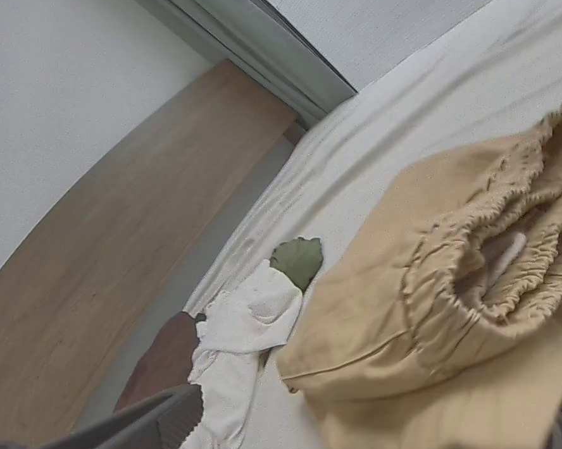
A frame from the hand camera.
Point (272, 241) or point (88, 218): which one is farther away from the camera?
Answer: I think point (88, 218).
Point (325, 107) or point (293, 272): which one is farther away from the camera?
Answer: I think point (325, 107).
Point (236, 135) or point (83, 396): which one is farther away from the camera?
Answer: I think point (236, 135).
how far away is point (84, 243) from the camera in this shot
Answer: 0.899 m from the camera.
